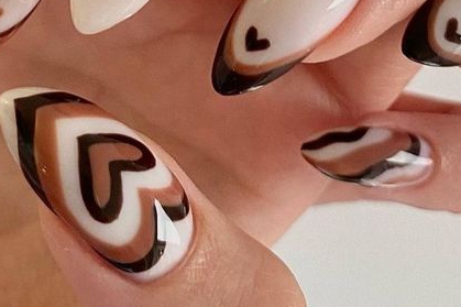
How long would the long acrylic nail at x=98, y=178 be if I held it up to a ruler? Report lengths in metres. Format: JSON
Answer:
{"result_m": 0.023}
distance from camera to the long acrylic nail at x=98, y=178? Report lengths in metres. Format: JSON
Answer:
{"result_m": 0.119}
